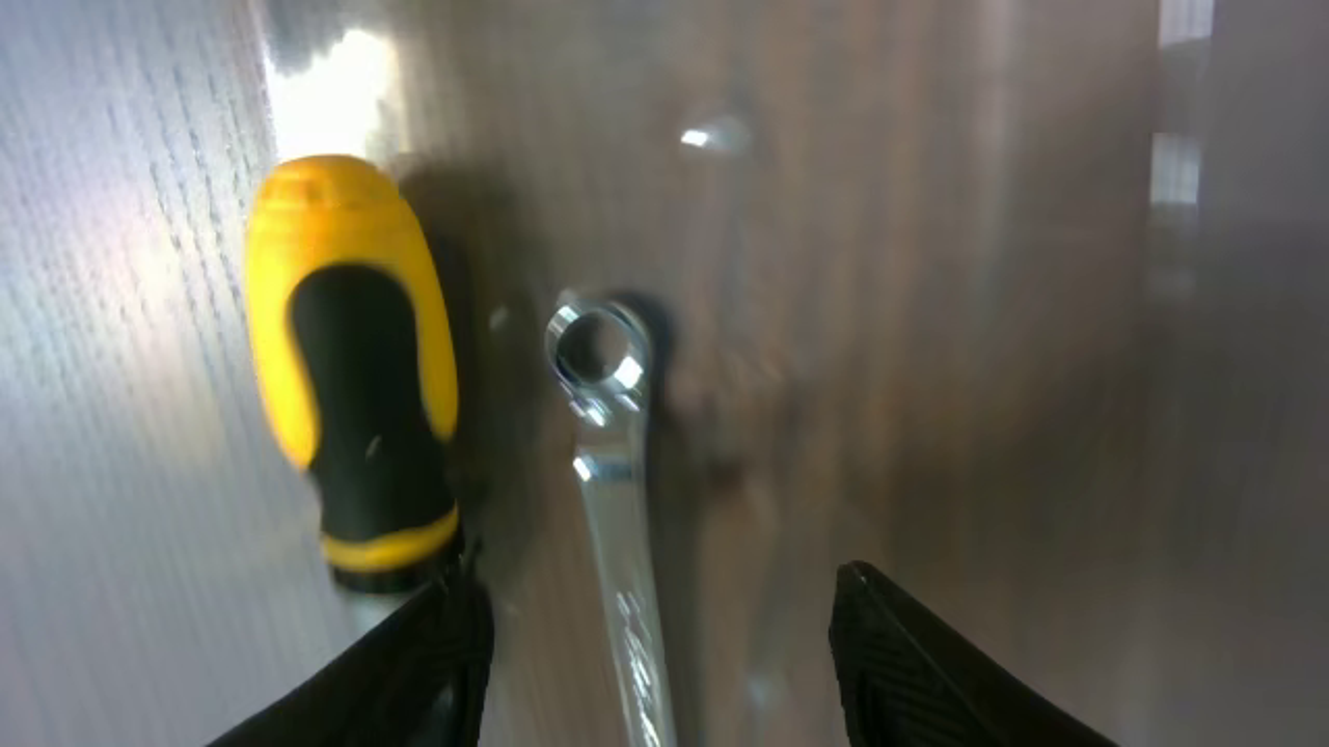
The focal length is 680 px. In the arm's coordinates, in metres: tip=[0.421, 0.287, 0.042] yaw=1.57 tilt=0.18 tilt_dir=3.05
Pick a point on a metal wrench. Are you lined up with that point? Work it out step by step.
Metal wrench: at (607, 384)
Going straight down, the gripper lands at: (654, 478)
Gap right in the image ≈ -0.010 m
Gap up in the image ≈ 0.021 m
Image right, in the arm's axes = (cos(yaw), sin(yaw)) = (cos(1.57), sin(1.57)) = (0.001, 1.000)
Image up, in the arm's axes = (-sin(yaw), cos(yaw)) = (-1.000, 0.001)
Move = gap right × image right + gap up × image up = -0.010 × (0.001, 1.000) + 0.021 × (-1.000, 0.001) = (-0.021, -0.010) m
Goal = tip + move = (0.421, 0.287) + (-0.021, -0.010) = (0.400, 0.277) m
Distance to move = √((-0.021)² + (-0.010)²) = 0.023 m
Lined up (within 0.02 m)? 0.023 ≥ 0.02, so no
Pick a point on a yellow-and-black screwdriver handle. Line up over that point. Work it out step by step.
Yellow-and-black screwdriver handle: at (343, 293)
Going straight down, the gripper lands at: (654, 478)
Gap right in the image ≈ -0.047 m
Gap up in the image ≈ 0.044 m
Image right, in the arm's axes = (cos(yaw), sin(yaw)) = (cos(1.57), sin(1.57)) = (0.001, 1.000)
Image up, in the arm's axes = (-sin(yaw), cos(yaw)) = (-1.000, 0.001)
Move = gap right × image right + gap up × image up = -0.047 × (0.001, 1.000) + 0.044 × (-1.000, 0.001) = (-0.044, -0.047) m
Goal = tip + move = (0.421, 0.287) + (-0.044, -0.047) = (0.377, 0.240) m
Distance to move = √((-0.044)² + (-0.047)²) = 0.064 m
Lined up to begin with (within 0.02 m)? 0.064 ≥ 0.02, so no
